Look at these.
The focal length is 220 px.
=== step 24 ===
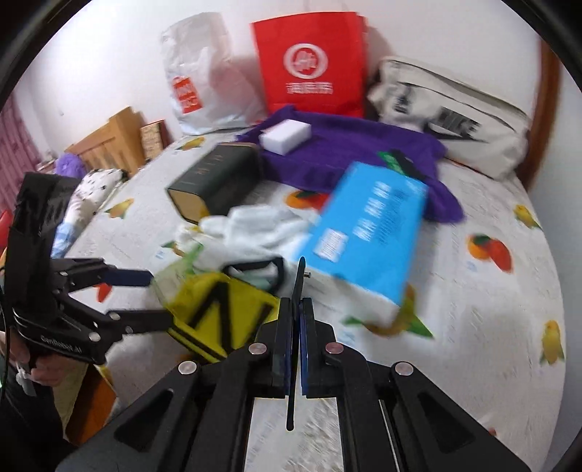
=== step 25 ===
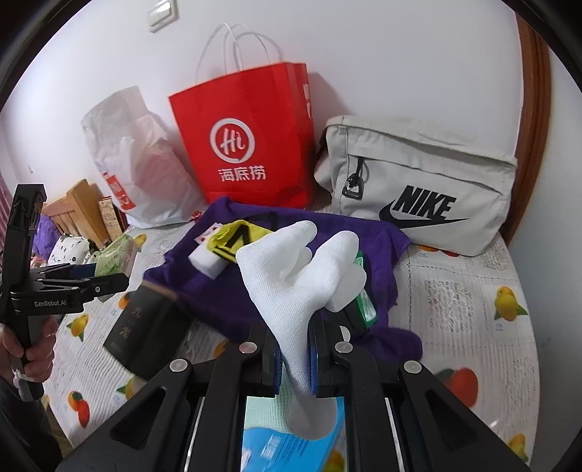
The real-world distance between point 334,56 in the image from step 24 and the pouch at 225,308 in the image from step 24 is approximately 472 millimetres.
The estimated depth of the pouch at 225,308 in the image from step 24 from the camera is 174 millimetres.
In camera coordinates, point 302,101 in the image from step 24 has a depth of 426 millimetres.
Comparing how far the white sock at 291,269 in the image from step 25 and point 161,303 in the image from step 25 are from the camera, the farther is point 161,303 in the image from step 25.
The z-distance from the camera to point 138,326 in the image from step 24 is 120 millimetres.
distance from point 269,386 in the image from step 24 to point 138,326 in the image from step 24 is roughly 115 millimetres
